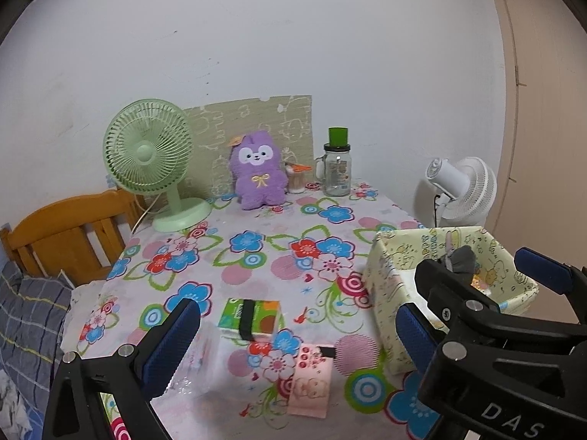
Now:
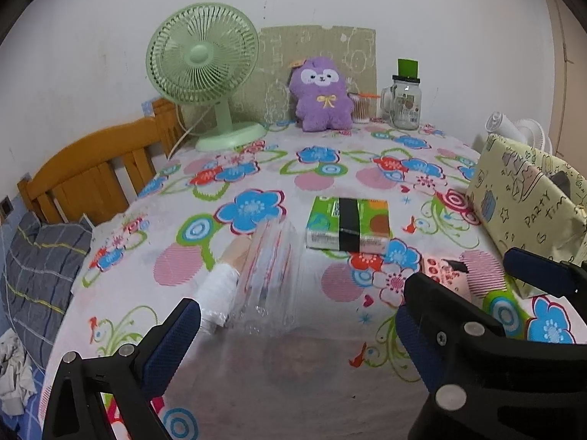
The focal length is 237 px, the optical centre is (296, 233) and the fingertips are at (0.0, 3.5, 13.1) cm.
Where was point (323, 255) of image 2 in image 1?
[231, 342]
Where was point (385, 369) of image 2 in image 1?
[259, 419]
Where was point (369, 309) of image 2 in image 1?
[255, 382]
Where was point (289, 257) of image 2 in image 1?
[206, 347]
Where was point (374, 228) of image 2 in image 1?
[262, 327]
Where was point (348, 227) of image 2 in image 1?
[245, 326]
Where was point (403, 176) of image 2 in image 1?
[312, 262]
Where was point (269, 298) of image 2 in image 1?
[192, 374]
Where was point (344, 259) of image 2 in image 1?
[245, 346]
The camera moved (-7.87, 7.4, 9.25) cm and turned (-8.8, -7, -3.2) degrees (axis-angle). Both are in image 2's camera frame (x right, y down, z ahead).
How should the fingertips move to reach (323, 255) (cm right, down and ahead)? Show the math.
Match in image 1: (231, 342)
Lens distortion: too large to triangulate
Estimated depth ≈ 20.7 cm
Right of the camera = (x - centre x) × depth / focal length = (323 - 296) × 20.7 / 237 = 2.4 cm
Down from the camera = (y - centre y) × depth / focal length = (255 - 233) × 20.7 / 237 = 1.9 cm
From the fingertips = (right, down, depth) - fingertips = (2.4, 1.9, 20.7) - (0.0, 3.5, 13.1) = (2.4, -1.6, 7.6) cm
Between the fingers? no
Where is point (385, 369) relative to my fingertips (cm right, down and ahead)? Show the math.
Match in image 1: (259, 419)
Lens distortion: too large to triangulate
Estimated depth ≈ 12.3 cm
Right of the camera ≈ 5.6 cm
Down from the camera ≈ 8.6 cm
From the fingertips = (right, down, depth) - fingertips = (5.6, 8.6, 12.3) - (0.0, 3.5, 13.1) = (5.6, 5.1, -0.8) cm
Between the fingers? no
